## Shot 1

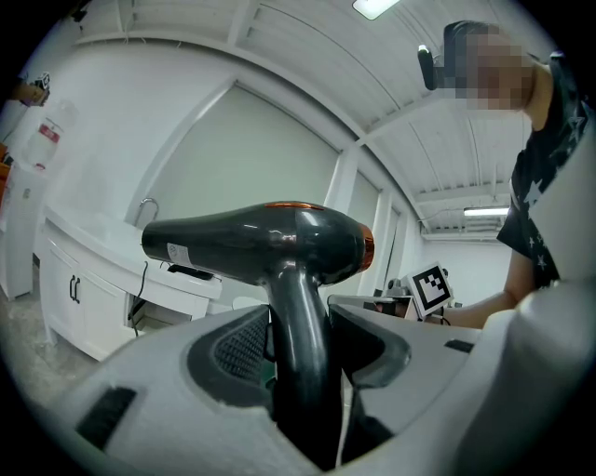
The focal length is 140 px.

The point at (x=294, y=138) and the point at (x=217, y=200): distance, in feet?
Roughly 3.1 ft in a straight line.
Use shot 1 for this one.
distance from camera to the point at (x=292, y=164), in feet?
The camera is 4.1 ft from the point at (x=292, y=164).
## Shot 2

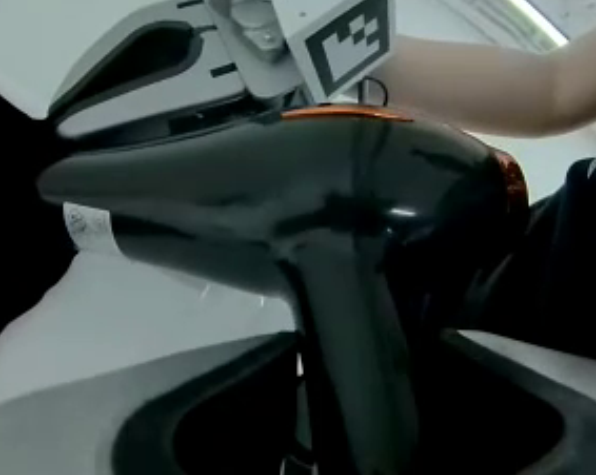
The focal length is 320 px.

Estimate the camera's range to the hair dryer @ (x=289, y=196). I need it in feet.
Maybe 0.4 ft.
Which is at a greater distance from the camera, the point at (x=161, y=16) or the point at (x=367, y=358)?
The point at (x=161, y=16), I'd say.
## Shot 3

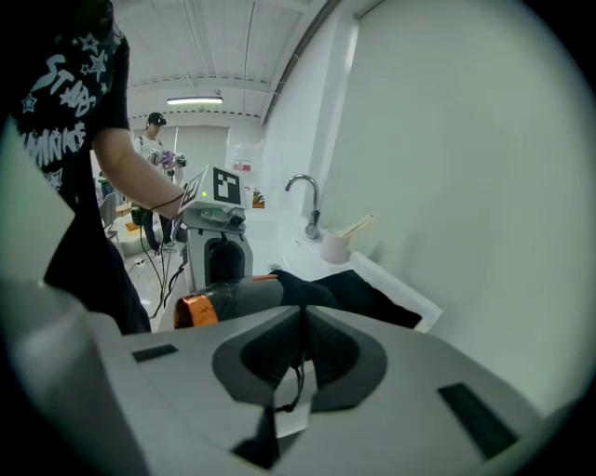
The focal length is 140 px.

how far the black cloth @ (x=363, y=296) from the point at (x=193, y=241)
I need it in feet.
approx 1.1 ft
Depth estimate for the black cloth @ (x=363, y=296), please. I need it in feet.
Roughly 1.0 ft from the viewpoint.
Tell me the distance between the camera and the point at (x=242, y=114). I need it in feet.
Its depth is about 10.4 ft.
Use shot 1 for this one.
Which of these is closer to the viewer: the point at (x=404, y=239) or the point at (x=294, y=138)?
Going with the point at (x=294, y=138).
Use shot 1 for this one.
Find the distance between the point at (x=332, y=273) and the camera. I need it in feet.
Estimated at 0.4 ft.
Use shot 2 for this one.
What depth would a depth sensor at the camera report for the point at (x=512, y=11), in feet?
Close to 6.8 ft.
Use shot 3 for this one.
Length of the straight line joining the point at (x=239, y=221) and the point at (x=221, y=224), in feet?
They're about 0.1 ft apart.
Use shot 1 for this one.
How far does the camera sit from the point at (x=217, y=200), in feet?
Around 3.1 ft.
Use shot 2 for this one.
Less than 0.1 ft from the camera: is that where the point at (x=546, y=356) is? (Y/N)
N
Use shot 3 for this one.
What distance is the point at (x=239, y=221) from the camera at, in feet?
The camera is 0.7 ft from the point at (x=239, y=221).
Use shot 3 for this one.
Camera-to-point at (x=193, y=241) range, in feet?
Approximately 0.5 ft.
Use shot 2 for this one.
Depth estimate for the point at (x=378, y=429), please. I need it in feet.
Depth: 0.3 ft.
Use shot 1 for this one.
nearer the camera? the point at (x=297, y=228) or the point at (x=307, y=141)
The point at (x=297, y=228).
